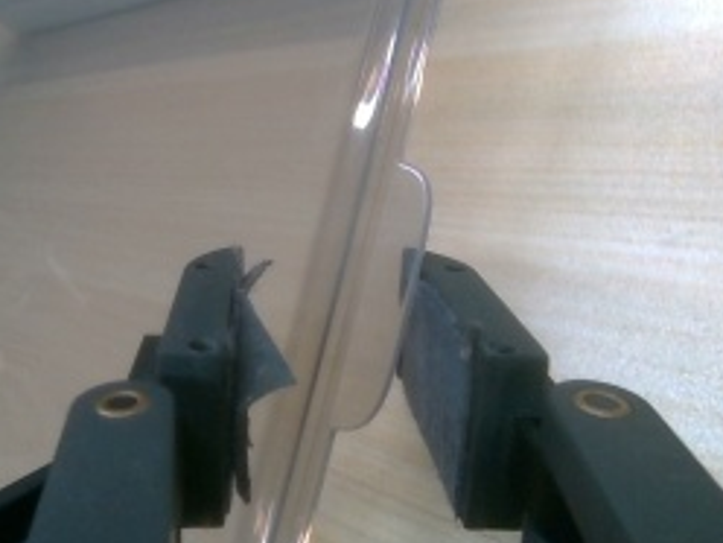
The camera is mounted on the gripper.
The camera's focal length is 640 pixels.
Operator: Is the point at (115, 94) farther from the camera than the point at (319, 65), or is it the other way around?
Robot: point at (115, 94)
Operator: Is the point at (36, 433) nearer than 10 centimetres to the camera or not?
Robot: no
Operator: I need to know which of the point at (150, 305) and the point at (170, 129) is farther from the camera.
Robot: point at (170, 129)
